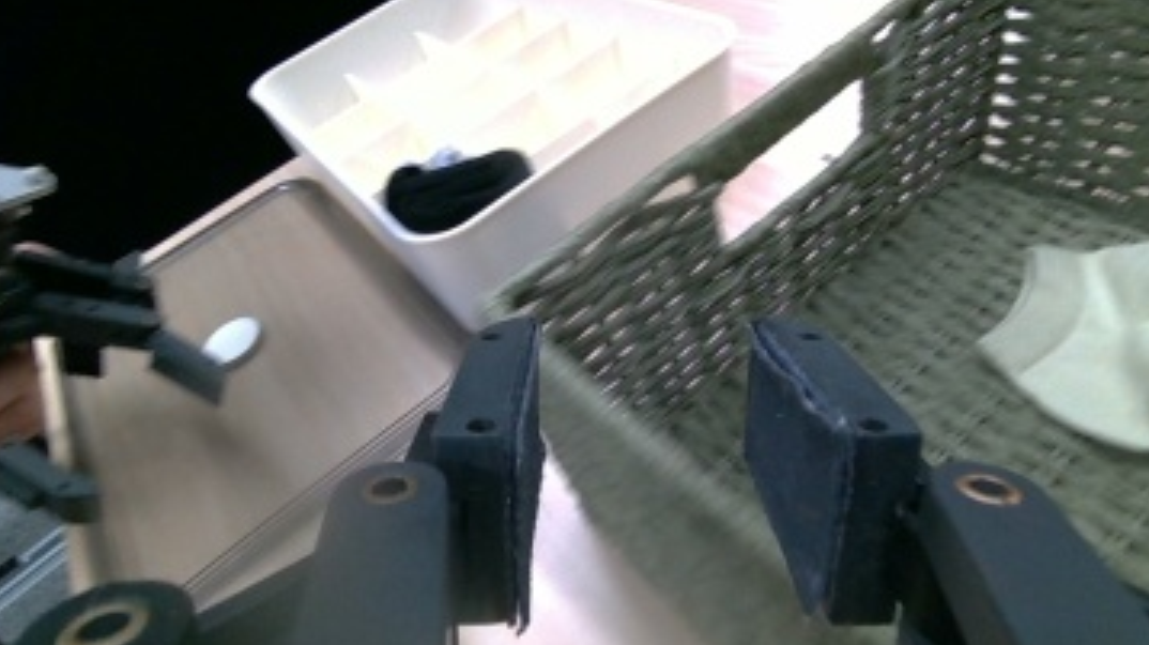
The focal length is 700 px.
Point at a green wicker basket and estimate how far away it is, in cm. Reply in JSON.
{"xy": [675, 248], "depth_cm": 23.0}
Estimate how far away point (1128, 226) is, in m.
0.288
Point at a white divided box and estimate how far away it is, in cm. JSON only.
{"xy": [499, 75], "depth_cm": 47.6}
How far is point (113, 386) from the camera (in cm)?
42.0
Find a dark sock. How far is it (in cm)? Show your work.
Location: (457, 187)
Opposite edges: (389, 212), (525, 155)
Span in pixels = √((525 - 389)² + (212 - 155)²) = 147 px
Physical span ≈ 6.8 cm
Depth = focal length · physical span / span in pixels = 700 · 6.8 / 147 = 32.4 cm
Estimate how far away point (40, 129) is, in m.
1.040
